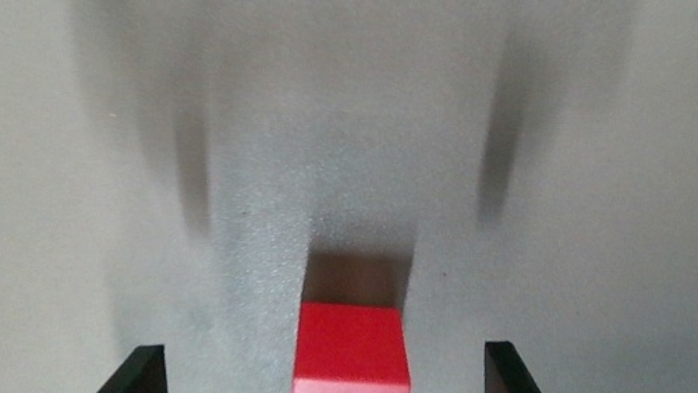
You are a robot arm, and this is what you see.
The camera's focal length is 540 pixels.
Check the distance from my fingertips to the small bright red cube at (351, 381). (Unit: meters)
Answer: 0.012 meters
